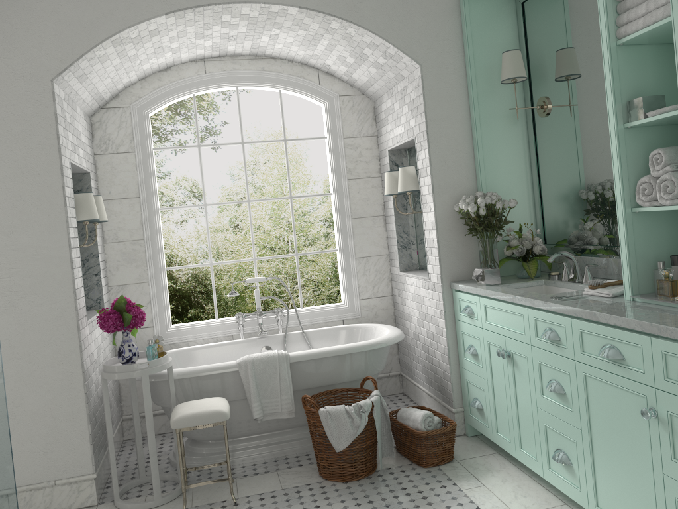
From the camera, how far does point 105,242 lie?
495 centimetres

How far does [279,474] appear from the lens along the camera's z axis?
13.1 feet

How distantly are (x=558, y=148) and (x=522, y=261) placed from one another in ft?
2.69

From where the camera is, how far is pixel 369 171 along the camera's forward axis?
17.9 feet

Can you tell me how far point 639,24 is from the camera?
2709mm

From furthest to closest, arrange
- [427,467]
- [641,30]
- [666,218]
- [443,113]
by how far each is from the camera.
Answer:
[443,113], [427,467], [666,218], [641,30]

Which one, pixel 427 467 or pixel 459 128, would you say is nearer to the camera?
pixel 427 467

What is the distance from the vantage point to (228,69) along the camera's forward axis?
5179 millimetres

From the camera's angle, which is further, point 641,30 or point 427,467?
point 427,467

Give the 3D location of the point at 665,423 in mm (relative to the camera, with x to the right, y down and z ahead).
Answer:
(1311, 777, 2359)

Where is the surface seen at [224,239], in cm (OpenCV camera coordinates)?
(-198, 17, 1017)

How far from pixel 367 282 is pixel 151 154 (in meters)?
2.23

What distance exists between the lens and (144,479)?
160 inches

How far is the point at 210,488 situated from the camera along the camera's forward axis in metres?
3.88

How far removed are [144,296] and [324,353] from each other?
1.77 meters

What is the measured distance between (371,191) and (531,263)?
73.3 inches

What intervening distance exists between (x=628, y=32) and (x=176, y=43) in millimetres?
3195

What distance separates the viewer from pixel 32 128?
3716 millimetres

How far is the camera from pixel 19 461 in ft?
12.1

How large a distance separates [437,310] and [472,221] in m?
0.78

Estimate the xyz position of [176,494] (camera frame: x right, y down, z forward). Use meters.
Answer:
(-1.05, 1.71, 3.78)

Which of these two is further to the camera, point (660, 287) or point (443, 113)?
point (660, 287)

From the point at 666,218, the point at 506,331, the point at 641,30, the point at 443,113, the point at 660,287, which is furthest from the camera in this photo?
the point at 660,287
